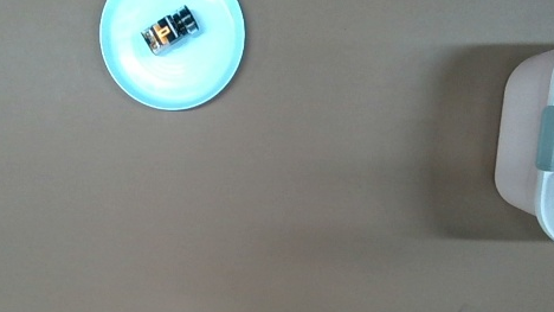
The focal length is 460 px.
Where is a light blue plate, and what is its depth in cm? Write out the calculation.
Location: (182, 77)
Edges: (100, 34), (244, 34)
Span in the image = 244 - 100 = 144 px
Actual span ≈ 18.5 cm
Distance from the camera = focal length × actual span / span in the image = 460 × 18.5 / 144 = 59.1 cm
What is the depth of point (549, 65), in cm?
48.0
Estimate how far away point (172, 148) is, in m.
0.623
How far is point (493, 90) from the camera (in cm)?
59.2
